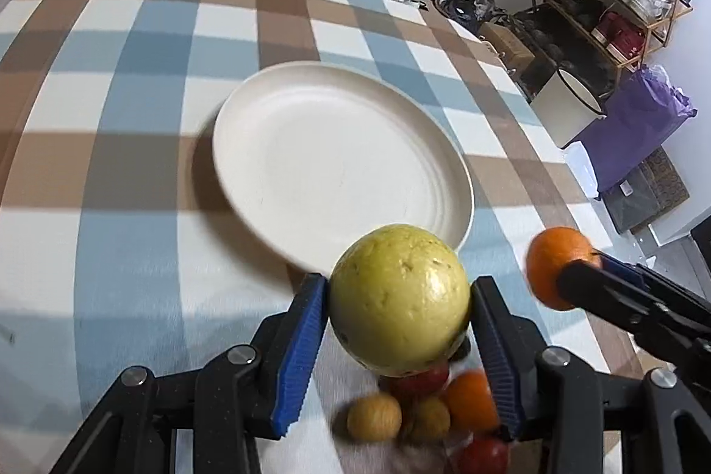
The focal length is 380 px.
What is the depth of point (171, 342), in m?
0.156
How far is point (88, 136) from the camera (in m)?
0.190
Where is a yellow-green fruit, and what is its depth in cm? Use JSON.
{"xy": [399, 300], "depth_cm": 10.3}
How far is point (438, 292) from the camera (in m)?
0.106
